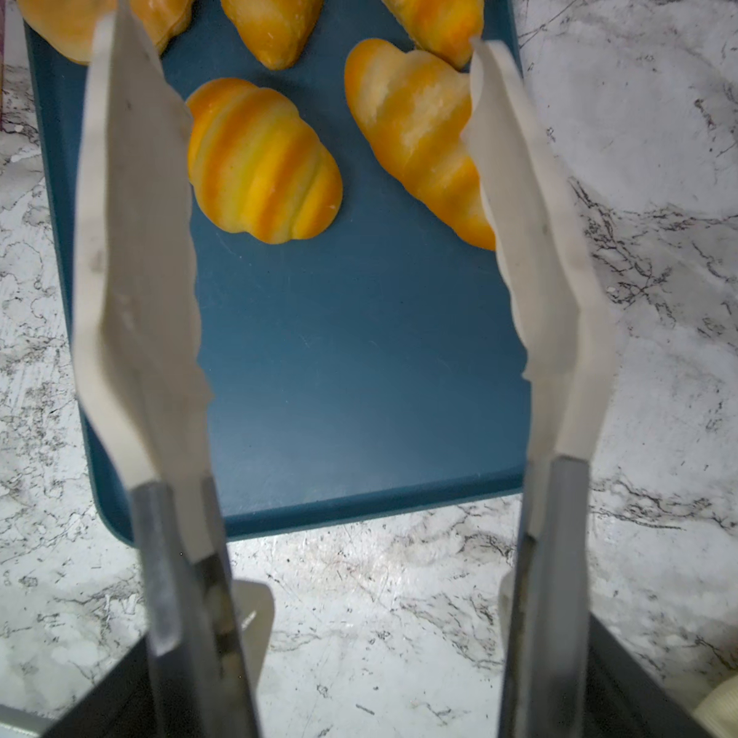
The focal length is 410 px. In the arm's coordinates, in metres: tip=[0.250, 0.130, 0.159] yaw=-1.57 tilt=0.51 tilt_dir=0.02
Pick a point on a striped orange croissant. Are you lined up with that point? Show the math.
Striped orange croissant: pixel (265, 178)
Spot straight below the gripper: (379, 460)
Offset right in the image ≈ -0.054 m
Offset up in the image ≈ 0.133 m
Image right, in the arm's axes = (cos(yaw), sin(yaw)) = (cos(-1.57), sin(-1.57)) = (0.001, -1.000)
Image up, in the arm's axes = (-sin(yaw), cos(yaw)) = (1.000, 0.001)
Move = offset right × image right + offset up × image up = -0.054 × (0.001, -1.000) + 0.133 × (1.000, 0.001) = (0.133, 0.054) m
Goal = tip + move = (0.250, 0.130) + (0.133, 0.054) = (0.383, 0.184) m
Length of the move = √(0.133² + 0.054²) = 0.144 m
Lined up (within 0.02 m)? 0.144 ≥ 0.02, so no
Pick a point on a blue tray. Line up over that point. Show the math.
Blue tray: pixel (364, 357)
Spot straight below the gripper: (379, 460)
Offset right in the image ≈ -0.009 m
Offset up in the image ≈ 0.055 m
Image right, in the arm's axes = (cos(yaw), sin(yaw)) = (cos(-1.57), sin(-1.57)) = (0.001, -1.000)
Image up, in the arm's axes = (-sin(yaw), cos(yaw)) = (1.000, 0.001)
Move = offset right × image right + offset up × image up = -0.009 × (0.001, -1.000) + 0.055 × (1.000, 0.001) = (0.055, 0.009) m
Goal = tip + move = (0.250, 0.130) + (0.055, 0.009) = (0.305, 0.139) m
Length of the move = √(0.055² + 0.009²) = 0.056 m
Lined up before moving (within 0.02 m)? 0.056 ≥ 0.02, so no
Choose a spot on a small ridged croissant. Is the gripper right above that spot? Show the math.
Small ridged croissant: pixel (442, 24)
Spot straight below the gripper: (379, 460)
Offset right in the image ≈ 0.033 m
Offset up in the image ≈ 0.217 m
Image right, in the arm's axes = (cos(yaw), sin(yaw)) = (cos(-1.57), sin(-1.57)) = (0.001, -1.000)
Image up, in the arm's axes = (-sin(yaw), cos(yaw)) = (1.000, 0.001)
Move = offset right × image right + offset up × image up = 0.033 × (0.001, -1.000) + 0.217 × (1.000, 0.001) = (0.217, -0.033) m
Goal = tip + move = (0.250, 0.130) + (0.217, -0.033) = (0.467, 0.097) m
Length of the move = √(0.217² + (-0.033)²) = 0.219 m
Lined up (within 0.02 m)? 0.219 ≥ 0.02, so no
